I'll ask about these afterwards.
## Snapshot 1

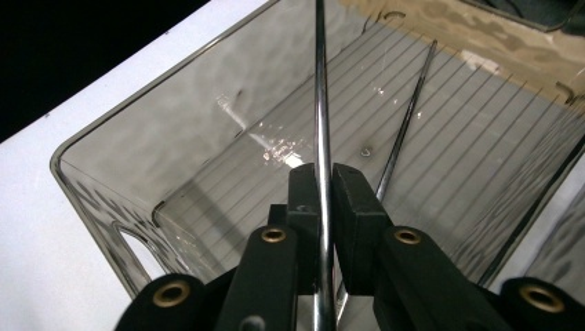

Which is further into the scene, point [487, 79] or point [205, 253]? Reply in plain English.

Point [487, 79] is more distant.

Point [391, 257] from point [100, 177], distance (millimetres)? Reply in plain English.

Close to 146 mm.

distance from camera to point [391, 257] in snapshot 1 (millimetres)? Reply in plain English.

I'd say 64 mm.

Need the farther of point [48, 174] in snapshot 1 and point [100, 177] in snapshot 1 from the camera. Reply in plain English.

Point [48, 174] in snapshot 1 is deeper.

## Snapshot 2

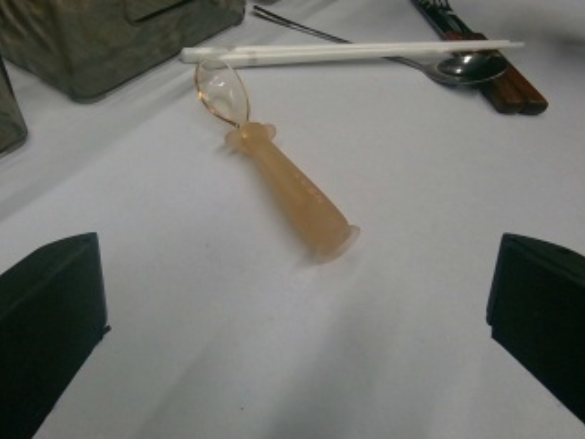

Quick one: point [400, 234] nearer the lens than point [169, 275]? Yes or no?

No.

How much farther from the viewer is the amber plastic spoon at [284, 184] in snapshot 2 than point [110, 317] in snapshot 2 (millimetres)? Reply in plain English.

44 mm behind.

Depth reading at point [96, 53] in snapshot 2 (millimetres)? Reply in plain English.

Point [96, 53] in snapshot 2 sits about 188 mm away.

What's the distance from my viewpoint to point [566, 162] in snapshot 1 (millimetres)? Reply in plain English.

Maybe 102 mm.

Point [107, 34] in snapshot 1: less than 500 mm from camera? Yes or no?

Yes.

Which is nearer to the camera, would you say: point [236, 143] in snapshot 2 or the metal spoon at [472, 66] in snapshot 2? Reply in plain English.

Point [236, 143] in snapshot 2 is closest.

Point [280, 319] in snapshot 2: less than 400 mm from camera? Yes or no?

Yes.

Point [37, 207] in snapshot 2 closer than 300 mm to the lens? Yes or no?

Yes.

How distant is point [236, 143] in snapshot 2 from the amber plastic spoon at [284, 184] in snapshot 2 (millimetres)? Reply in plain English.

That's roughly 37 mm.

